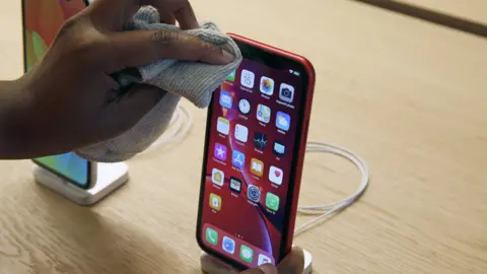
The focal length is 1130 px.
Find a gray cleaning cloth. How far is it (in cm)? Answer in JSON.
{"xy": [169, 81], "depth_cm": 69.3}
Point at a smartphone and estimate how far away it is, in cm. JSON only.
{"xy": [256, 157], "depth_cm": 76.1}
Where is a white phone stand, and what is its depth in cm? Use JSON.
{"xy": [90, 195], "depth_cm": 83.8}
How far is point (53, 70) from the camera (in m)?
0.696
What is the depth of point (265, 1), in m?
1.099
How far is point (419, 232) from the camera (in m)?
0.820
